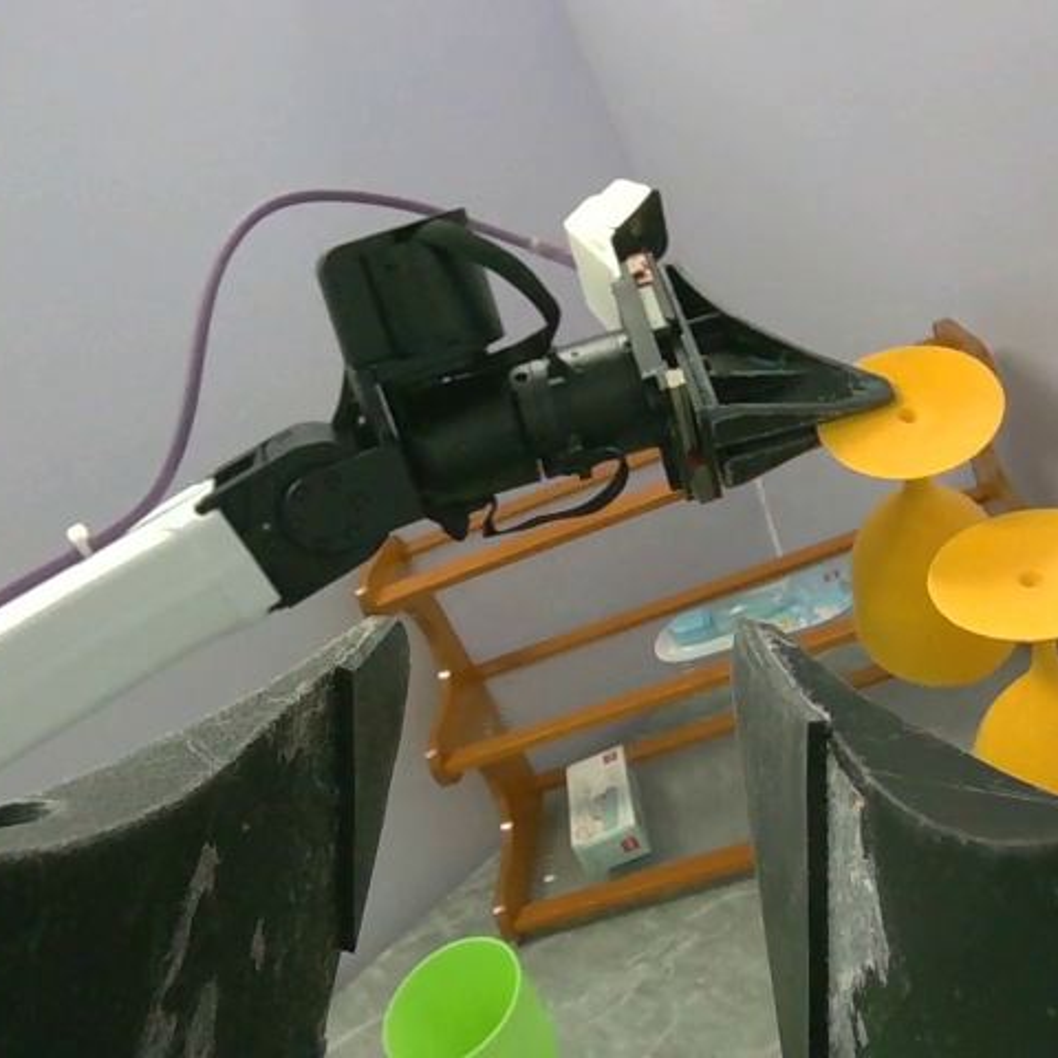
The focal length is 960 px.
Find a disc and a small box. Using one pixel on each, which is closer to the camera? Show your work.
Disc: at (922, 435), depth ≈ 39.0 cm
Small box: at (605, 805), depth ≈ 79.9 cm
Compare the depths: 39.0 < 79.9
Answer: disc
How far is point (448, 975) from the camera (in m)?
0.55
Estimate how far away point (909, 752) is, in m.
0.09
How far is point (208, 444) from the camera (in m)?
0.73
